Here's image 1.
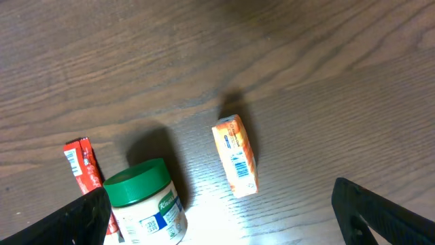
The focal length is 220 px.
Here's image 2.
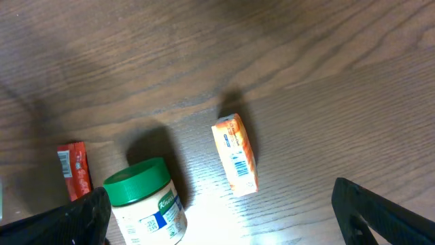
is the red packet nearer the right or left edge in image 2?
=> left
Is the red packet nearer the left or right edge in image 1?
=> left
